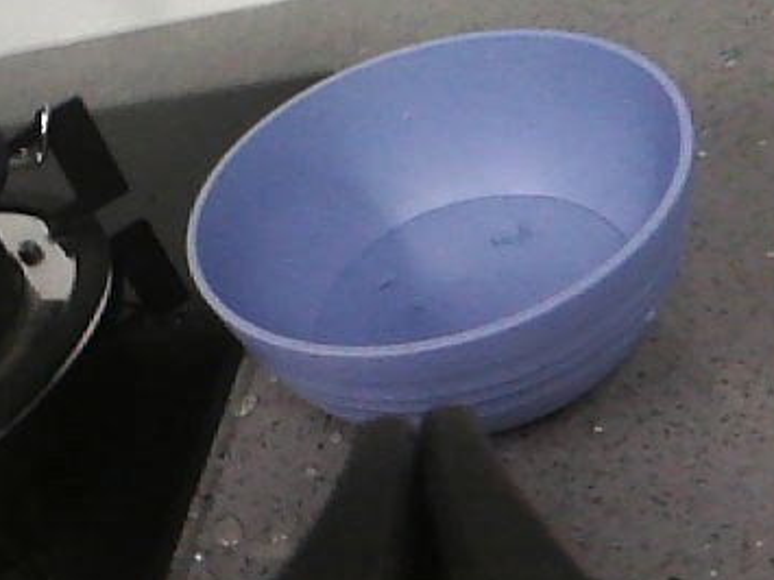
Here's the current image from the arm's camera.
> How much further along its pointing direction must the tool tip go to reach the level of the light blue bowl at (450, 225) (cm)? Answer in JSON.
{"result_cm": 24.9}
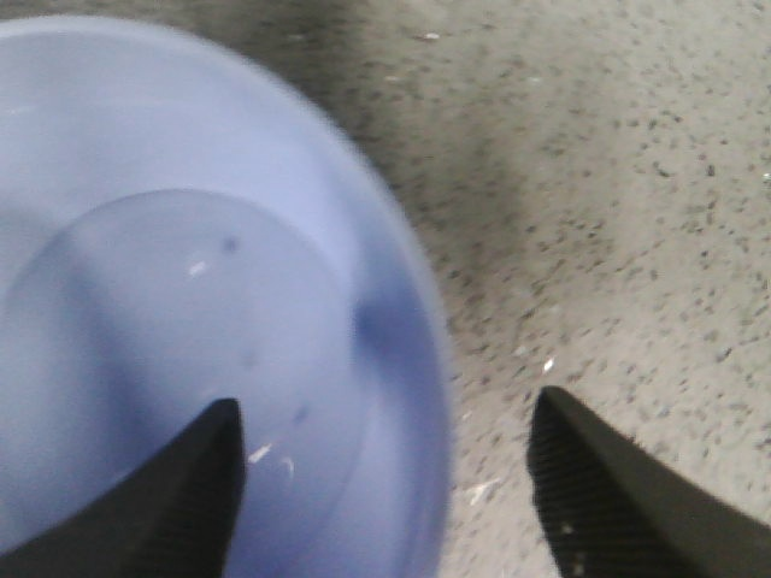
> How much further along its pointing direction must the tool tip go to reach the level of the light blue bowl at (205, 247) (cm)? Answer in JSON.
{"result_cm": 6.0}
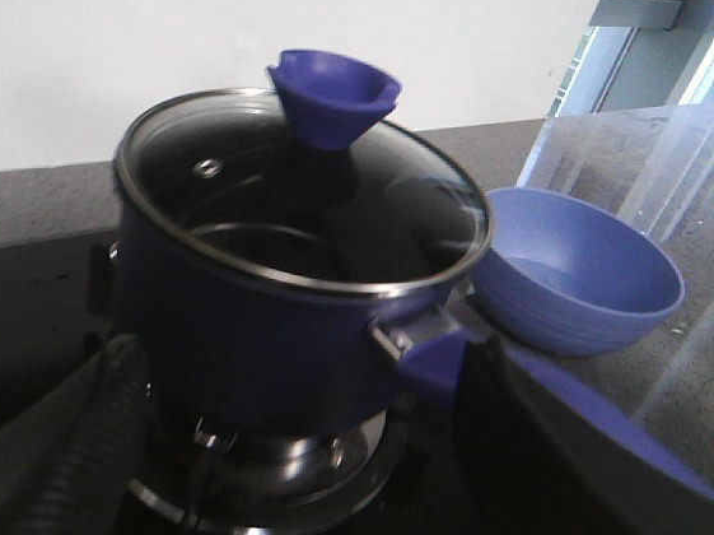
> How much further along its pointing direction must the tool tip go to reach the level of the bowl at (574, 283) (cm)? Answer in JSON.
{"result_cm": 34.4}
